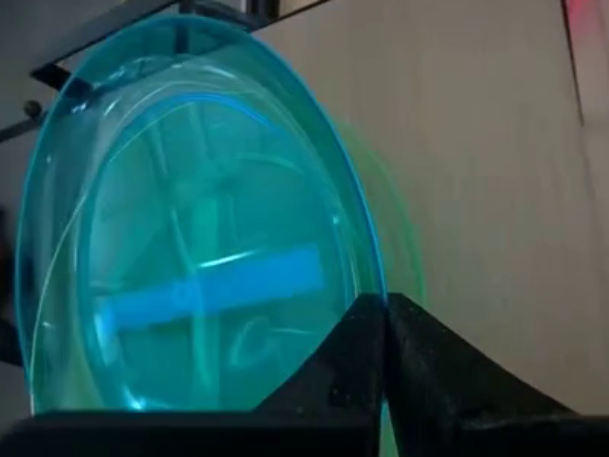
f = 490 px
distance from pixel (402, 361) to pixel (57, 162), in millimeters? approx. 147 millimeters
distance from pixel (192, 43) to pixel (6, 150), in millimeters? approx. 2545 millimeters
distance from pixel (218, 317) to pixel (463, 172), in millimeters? approx. 83 millimeters
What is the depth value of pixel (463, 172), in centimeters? approx. 13.6 centimeters
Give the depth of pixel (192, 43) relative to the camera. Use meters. approx. 0.152 meters
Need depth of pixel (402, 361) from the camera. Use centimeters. approx. 8.1 centimeters
